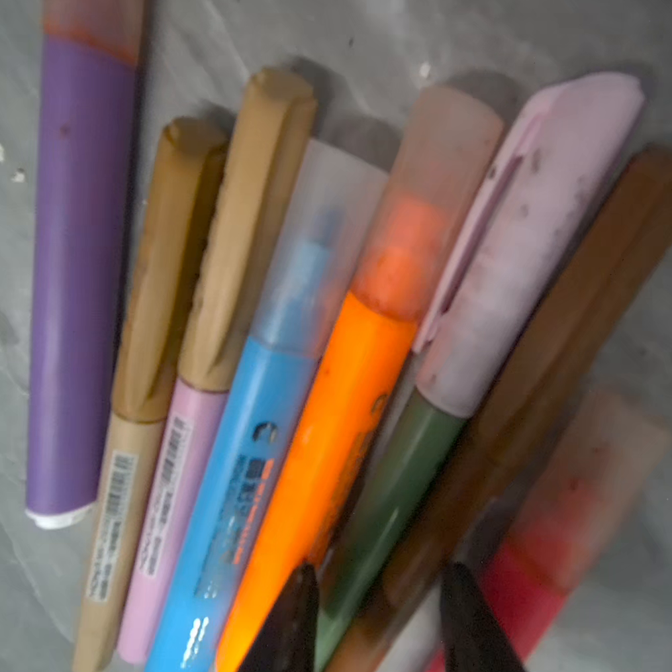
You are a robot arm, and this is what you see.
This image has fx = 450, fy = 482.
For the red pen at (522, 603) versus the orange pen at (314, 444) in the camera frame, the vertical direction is down.
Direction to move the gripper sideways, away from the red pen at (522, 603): left.
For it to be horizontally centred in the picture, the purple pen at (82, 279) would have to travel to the right.
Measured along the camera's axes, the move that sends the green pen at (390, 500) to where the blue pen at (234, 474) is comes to 3 centimeters to the left, 0 centimeters up and 0 centimeters forward.
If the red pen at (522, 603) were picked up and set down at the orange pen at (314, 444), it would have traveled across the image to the left.
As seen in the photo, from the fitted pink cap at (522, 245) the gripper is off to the left.
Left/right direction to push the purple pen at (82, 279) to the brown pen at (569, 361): right.
